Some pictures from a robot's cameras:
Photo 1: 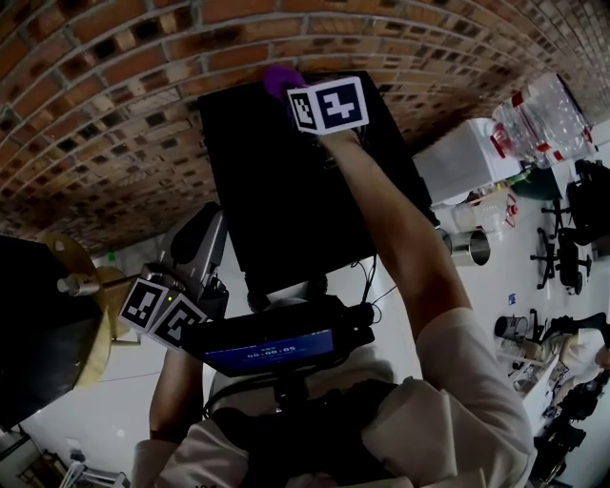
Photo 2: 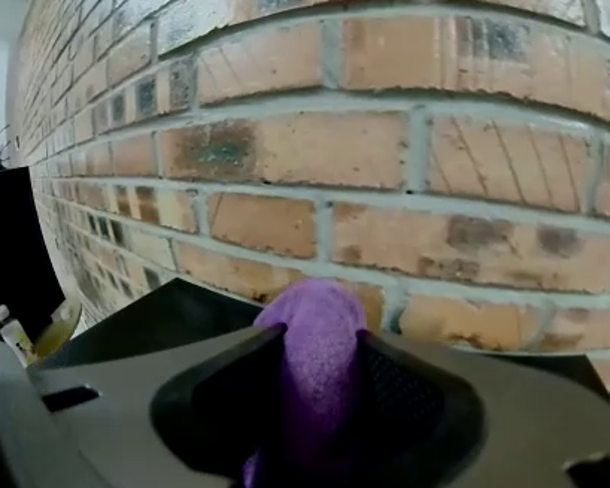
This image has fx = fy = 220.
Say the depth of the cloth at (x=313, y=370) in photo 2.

Approx. 98 millimetres

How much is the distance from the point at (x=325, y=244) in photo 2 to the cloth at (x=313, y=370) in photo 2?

Approx. 92 millimetres

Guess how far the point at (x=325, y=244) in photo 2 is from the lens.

Approx. 168 millimetres

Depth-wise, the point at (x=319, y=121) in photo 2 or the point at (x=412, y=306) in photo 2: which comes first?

The point at (x=319, y=121) in photo 2

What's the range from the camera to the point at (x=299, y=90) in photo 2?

Approx. 130 millimetres

